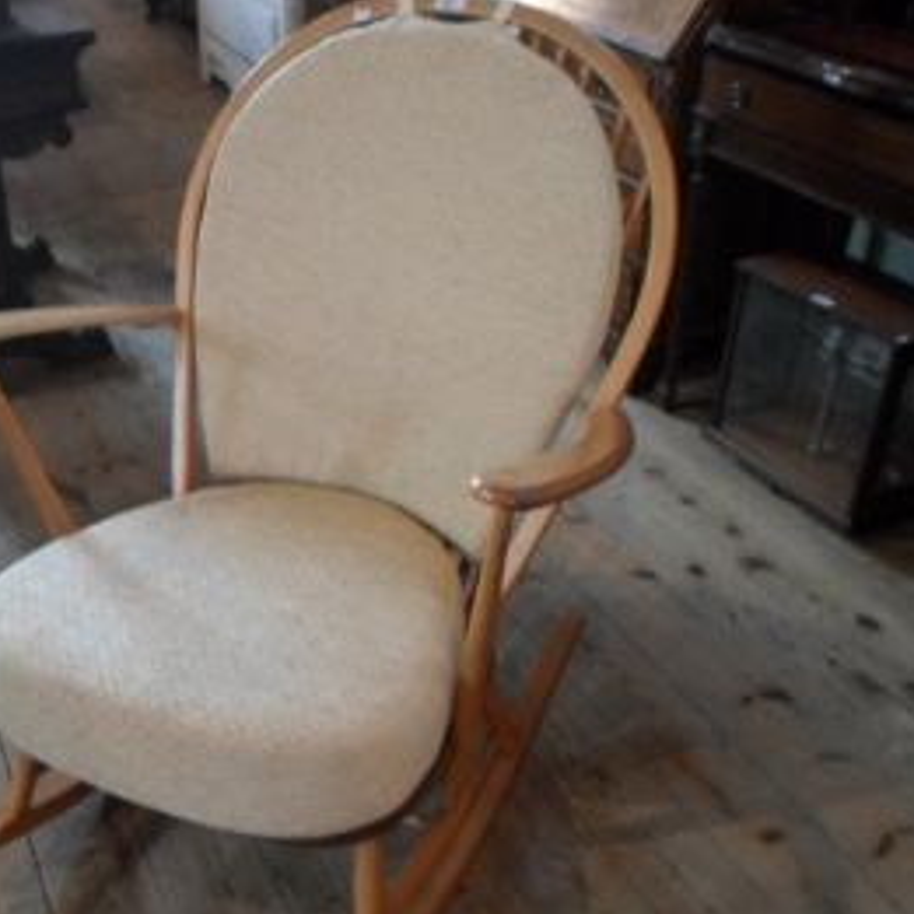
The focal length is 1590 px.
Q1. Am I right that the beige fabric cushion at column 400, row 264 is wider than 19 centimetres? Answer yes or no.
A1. yes

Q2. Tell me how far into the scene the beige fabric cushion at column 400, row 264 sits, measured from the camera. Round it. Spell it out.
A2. one hundred seventy-three centimetres

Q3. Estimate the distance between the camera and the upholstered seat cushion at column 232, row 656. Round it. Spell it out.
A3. one hundred fifty-five centimetres

